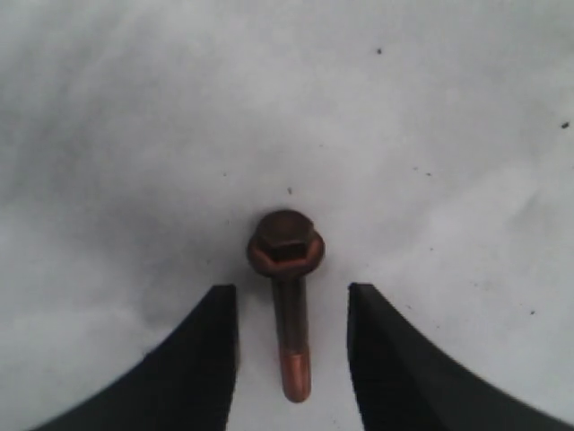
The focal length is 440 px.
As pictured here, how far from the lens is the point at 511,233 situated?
171 millimetres

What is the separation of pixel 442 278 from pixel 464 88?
0.237ft

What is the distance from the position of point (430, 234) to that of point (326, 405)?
0.258ft

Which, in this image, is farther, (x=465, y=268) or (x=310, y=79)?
(x=465, y=268)

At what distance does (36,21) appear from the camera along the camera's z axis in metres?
0.09

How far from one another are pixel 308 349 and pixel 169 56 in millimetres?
100

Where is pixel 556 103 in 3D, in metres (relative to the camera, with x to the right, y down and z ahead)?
(0.090, -0.031, 0.150)

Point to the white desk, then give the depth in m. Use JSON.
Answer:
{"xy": [430, 135], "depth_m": 0.134}

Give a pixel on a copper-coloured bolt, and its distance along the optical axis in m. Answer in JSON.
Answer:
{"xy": [288, 268], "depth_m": 0.120}

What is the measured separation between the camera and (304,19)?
10.4 cm

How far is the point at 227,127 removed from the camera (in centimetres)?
10.9

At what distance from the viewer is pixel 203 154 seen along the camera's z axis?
109mm

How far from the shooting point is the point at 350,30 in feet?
0.36

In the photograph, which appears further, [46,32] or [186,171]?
[186,171]

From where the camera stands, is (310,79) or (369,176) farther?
(369,176)

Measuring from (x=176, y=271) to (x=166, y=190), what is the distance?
25 mm

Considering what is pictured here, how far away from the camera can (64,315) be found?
114mm

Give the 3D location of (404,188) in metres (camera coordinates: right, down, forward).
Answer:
(0.037, -0.003, 0.140)

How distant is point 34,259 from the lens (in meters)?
0.10
